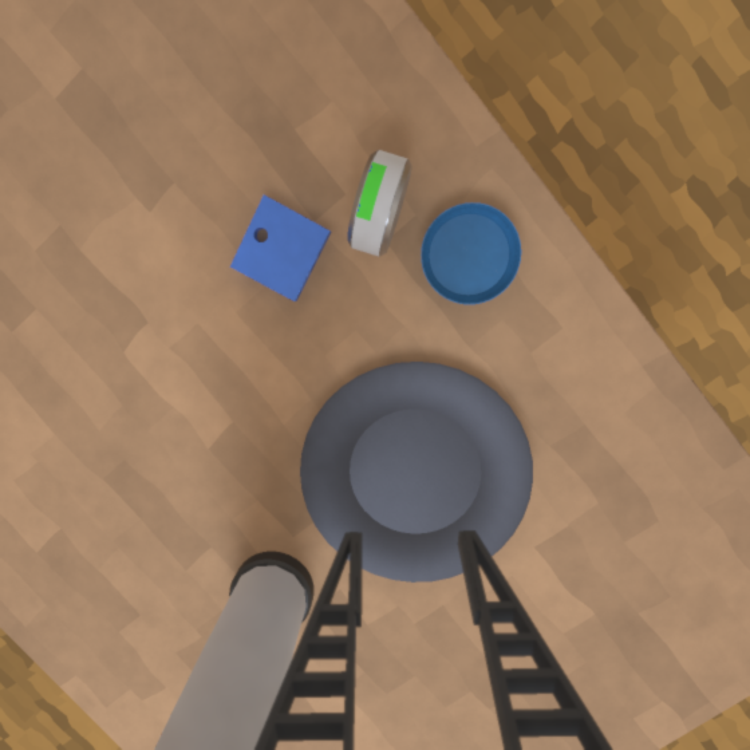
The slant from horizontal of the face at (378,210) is 13°.
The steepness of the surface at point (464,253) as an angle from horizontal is 0°.
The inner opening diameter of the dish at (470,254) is 3.6 in.
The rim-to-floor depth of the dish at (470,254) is 0.6 in.
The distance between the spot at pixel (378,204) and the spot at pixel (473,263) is 5.0 in.
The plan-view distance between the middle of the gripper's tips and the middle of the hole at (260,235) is 6.9 in.
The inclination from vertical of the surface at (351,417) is 79°.
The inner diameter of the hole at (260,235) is 0.6 in.
